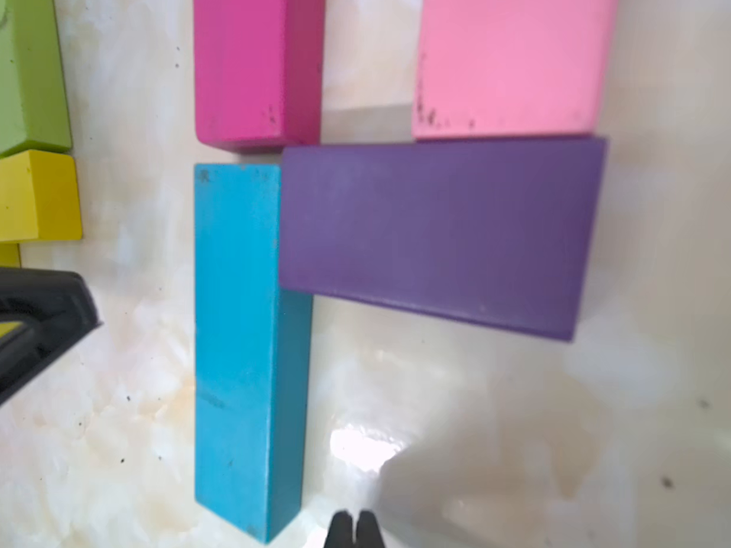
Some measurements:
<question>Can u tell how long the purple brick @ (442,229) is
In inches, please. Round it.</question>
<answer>Probably 2 in.</answer>
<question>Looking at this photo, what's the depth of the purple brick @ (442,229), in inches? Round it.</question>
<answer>Depth: 3 in.</answer>
